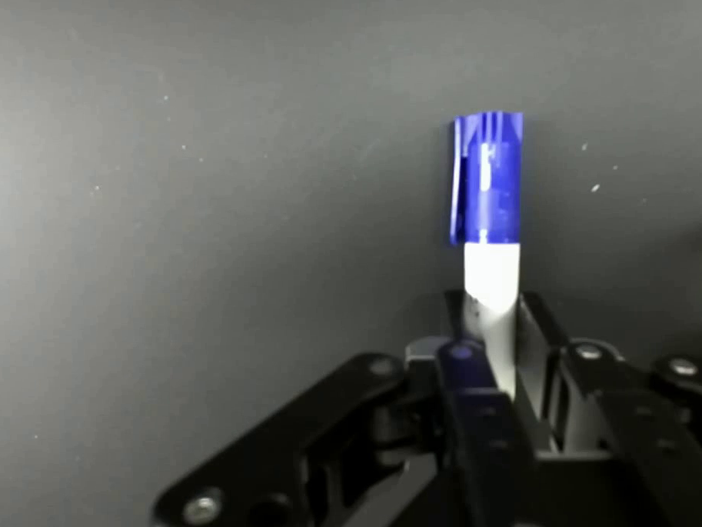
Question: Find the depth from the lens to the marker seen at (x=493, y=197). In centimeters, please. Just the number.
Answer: 15.4

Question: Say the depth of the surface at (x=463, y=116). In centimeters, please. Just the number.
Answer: 16.8

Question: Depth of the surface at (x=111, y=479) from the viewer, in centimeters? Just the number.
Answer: 18.6

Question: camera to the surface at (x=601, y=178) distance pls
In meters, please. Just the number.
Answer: 0.169

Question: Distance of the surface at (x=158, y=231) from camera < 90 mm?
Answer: No.

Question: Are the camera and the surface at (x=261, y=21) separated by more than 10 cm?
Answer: Yes.

